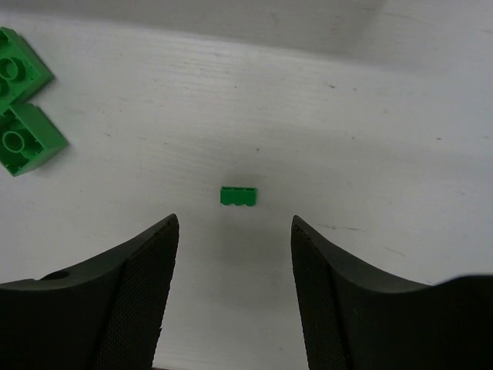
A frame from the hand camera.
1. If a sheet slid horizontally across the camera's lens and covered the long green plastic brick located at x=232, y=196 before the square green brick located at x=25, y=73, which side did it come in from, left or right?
Right.
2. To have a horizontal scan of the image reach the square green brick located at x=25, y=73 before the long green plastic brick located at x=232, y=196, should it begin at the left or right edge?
Left.
